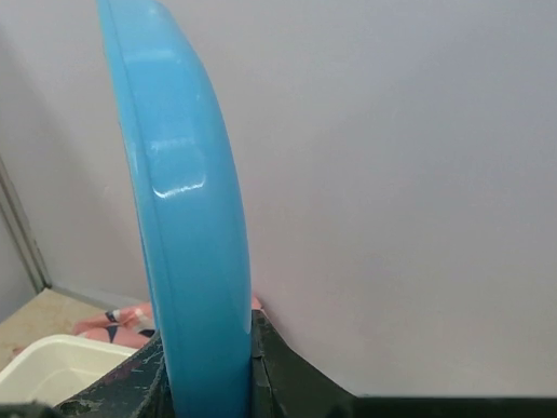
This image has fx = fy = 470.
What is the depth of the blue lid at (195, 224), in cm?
9.0
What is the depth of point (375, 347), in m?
0.653
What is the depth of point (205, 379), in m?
0.092
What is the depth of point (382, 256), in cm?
57.1
